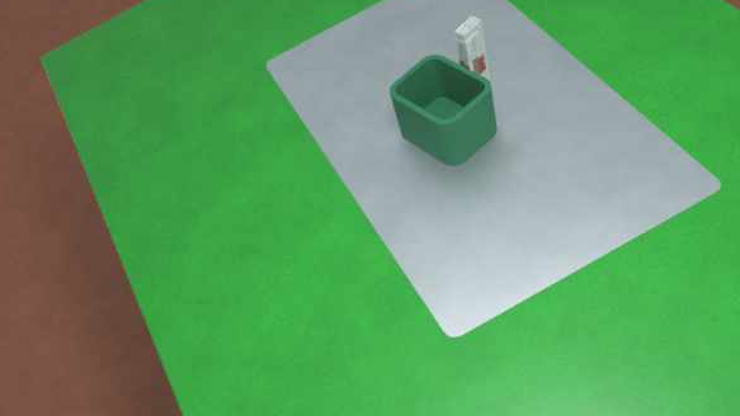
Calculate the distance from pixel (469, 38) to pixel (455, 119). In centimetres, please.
Approximately 12 centimeters
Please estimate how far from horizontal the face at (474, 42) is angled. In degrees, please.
Approximately 90°
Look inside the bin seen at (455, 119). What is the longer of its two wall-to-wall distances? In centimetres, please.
Approximately 9 centimeters
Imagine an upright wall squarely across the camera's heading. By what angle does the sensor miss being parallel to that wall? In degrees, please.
Approximately 50°
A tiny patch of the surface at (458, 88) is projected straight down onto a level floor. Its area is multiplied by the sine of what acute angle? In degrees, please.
Approximately 0°
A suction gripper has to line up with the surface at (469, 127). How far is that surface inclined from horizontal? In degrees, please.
Approximately 90°
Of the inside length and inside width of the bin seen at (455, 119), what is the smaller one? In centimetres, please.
Approximately 7 centimeters
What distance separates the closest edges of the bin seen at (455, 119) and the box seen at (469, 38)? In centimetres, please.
Approximately 2 centimeters
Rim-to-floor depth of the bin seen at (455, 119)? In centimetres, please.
Approximately 6 centimeters
